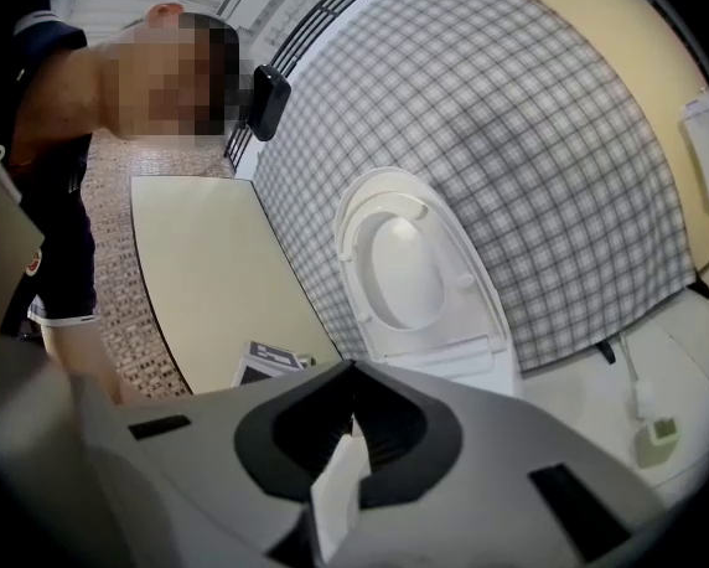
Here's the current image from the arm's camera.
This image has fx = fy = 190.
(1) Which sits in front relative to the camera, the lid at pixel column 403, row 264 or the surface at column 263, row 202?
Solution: The lid at pixel column 403, row 264, by the look of it.
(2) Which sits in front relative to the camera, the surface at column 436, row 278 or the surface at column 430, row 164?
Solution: The surface at column 436, row 278, by the look of it.
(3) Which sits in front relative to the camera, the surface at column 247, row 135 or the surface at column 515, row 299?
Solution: The surface at column 515, row 299, by the look of it.
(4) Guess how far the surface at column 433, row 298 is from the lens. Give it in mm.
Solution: 467 millimetres from the camera.
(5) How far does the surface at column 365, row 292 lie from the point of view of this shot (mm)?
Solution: Depth: 531 millimetres.
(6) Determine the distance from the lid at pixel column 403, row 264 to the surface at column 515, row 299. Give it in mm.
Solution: Around 427 millimetres, point to point.
